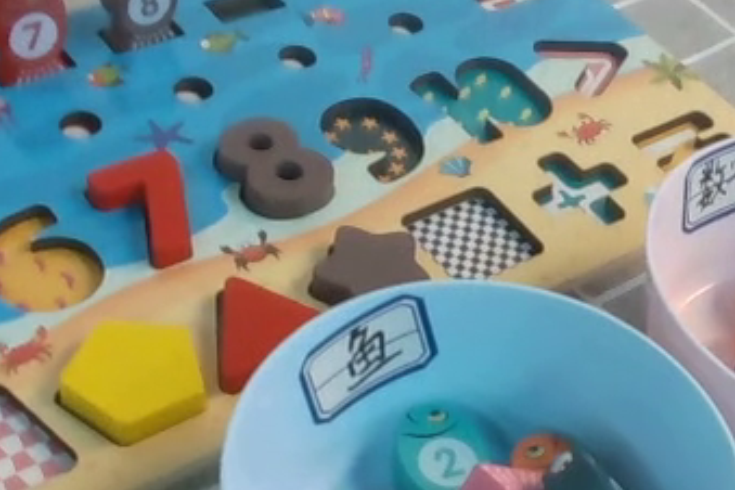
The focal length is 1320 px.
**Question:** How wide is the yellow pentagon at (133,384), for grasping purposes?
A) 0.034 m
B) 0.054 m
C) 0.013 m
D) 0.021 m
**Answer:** A)

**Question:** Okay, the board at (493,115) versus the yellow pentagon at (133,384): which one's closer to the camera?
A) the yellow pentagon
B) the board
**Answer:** A)

